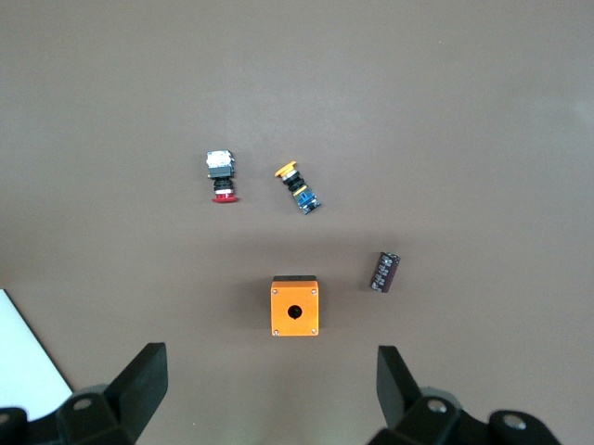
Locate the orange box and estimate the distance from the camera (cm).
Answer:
(295, 307), 55.5 cm
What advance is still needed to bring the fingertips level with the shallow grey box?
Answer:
Not visible.
